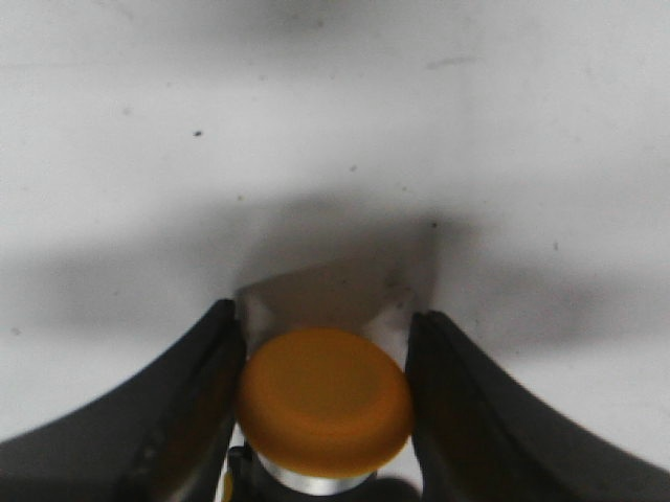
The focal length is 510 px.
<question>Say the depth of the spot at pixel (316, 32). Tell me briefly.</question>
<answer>0.101 m or so.</answer>
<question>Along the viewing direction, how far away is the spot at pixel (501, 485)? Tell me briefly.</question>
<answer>Approximately 0.072 m.</answer>
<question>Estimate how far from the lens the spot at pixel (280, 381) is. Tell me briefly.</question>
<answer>Around 0.105 m.</answer>
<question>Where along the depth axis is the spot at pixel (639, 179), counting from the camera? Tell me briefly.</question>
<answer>Depth: 0.119 m.</answer>
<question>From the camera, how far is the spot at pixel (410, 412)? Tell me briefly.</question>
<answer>The camera is 0.107 m from the spot at pixel (410, 412).</answer>
